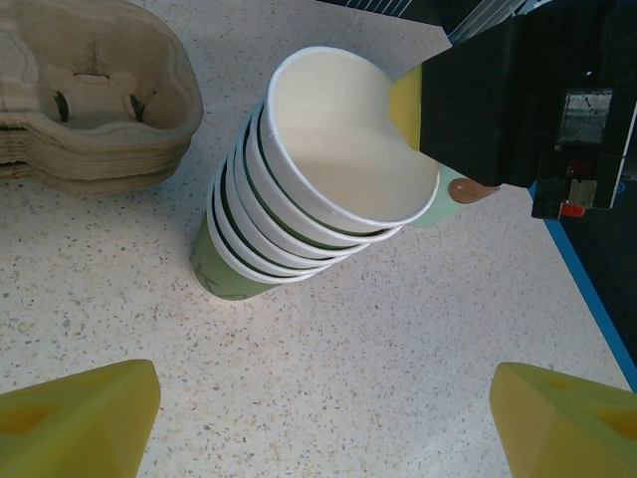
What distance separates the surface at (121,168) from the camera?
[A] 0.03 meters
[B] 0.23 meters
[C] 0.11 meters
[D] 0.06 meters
B
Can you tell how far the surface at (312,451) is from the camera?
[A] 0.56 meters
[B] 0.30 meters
B
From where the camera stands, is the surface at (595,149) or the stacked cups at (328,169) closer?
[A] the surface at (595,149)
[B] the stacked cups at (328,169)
A
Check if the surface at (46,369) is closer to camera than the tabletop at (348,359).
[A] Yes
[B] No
A
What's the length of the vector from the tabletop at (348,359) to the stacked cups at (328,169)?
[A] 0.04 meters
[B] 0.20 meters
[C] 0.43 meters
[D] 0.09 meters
B
